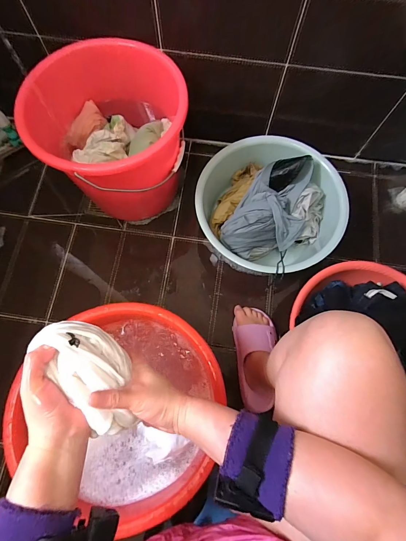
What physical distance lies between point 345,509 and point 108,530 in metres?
0.235

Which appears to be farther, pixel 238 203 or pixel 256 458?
pixel 238 203

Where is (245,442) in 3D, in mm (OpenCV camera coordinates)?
(44, 180, 305)

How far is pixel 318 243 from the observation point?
32.90 inches

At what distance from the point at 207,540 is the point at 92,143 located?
782 mm

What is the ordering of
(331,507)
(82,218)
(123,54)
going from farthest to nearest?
1. (82,218)
2. (123,54)
3. (331,507)

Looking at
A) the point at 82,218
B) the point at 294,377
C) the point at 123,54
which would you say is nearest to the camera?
the point at 294,377

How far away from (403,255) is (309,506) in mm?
858

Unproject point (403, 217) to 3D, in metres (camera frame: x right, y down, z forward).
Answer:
(0.610, -0.160, 0.886)

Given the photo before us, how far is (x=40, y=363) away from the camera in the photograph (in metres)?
0.316

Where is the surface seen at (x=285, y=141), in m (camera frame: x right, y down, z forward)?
(0.224, -0.353, 0.798)

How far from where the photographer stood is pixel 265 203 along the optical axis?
2.498 ft

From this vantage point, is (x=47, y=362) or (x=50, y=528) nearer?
(x=50, y=528)

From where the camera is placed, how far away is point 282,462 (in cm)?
28.8

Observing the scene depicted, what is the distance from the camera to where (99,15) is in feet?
2.748

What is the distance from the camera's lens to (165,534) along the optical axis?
48.6 cm

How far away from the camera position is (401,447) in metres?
0.311

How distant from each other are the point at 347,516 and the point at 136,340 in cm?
40.8

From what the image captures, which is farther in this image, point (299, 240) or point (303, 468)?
point (299, 240)

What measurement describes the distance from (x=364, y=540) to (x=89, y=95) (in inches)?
37.23

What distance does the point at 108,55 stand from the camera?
0.695 meters

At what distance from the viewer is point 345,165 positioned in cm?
99.8

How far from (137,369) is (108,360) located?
0.040 m
